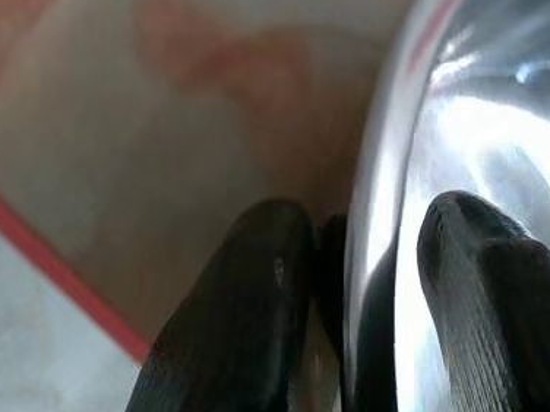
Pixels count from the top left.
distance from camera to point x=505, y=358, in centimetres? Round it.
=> 6
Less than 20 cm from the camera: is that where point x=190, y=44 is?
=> yes
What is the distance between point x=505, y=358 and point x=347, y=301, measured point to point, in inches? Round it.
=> 1
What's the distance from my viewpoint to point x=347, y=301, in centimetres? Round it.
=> 8
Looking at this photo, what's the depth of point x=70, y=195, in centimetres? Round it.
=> 10
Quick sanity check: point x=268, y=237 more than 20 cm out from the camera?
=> no
